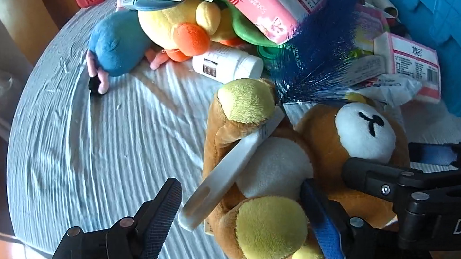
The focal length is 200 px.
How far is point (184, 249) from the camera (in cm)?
16.4
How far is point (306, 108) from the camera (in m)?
0.230
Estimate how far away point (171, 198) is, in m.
0.097
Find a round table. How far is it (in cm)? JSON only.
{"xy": [98, 116], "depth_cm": 23.8}
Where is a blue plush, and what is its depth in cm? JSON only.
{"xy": [120, 41], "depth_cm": 21.1}
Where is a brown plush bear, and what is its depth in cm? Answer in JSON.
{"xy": [277, 166], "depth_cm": 11.2}
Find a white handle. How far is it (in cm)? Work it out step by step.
Location: (232, 162)
Endpoints: (221, 160), (239, 174)
Apparent size = √((239 − 221)² + (174 − 160)²) = 23 px
Real size ≈ 1.3 cm
Distance from the camera = focal length × real size / apparent size = 200 × 1.3 / 23 = 11.3 cm
